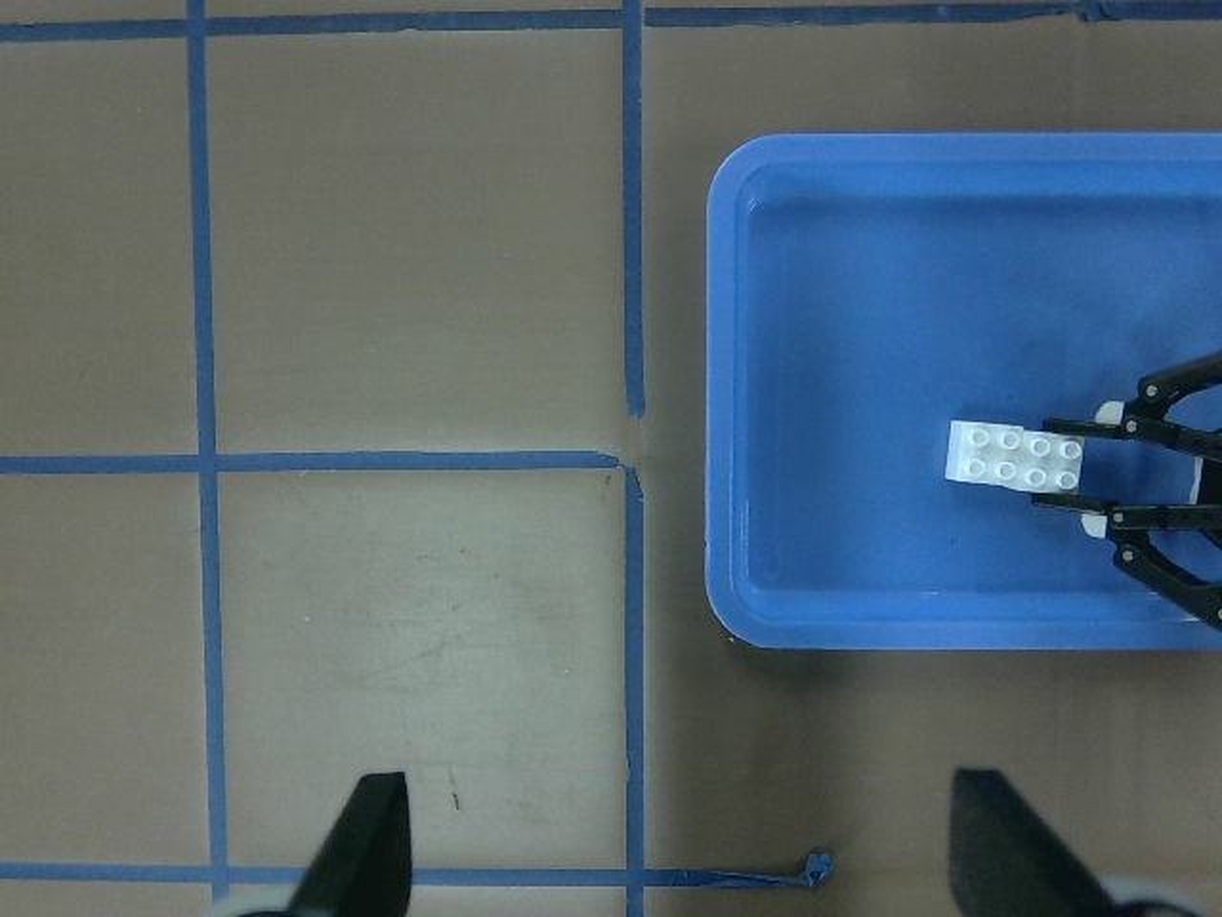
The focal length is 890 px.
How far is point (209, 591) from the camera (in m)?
0.50
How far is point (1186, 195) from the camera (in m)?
0.47
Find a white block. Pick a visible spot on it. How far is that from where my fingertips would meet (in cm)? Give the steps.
Where the fingertips would meet: at (684, 779), depth: about 16.0 cm
White block: at (1012, 457), depth: about 46.7 cm
Forward = object depth - fingertip depth = 46.7 - 16.0 = 30.7 cm
Right of the fingertips: about 19.7 cm
Down from the fingertips: about -6.0 cm
Total distance = sqrt(forward^2 + right^2 + down^2) = sqrt(30.7^2 + 19.7^2 + (-6.0)^2) = 37.0 cm
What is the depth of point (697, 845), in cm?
50.4
